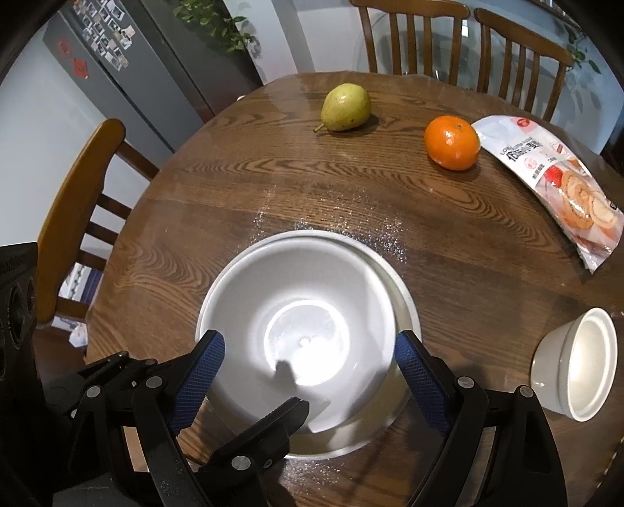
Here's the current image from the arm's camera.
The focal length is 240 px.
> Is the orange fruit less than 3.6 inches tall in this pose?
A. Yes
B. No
A
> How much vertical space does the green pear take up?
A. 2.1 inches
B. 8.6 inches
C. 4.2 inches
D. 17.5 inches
A
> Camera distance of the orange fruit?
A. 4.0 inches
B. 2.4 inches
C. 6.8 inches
C
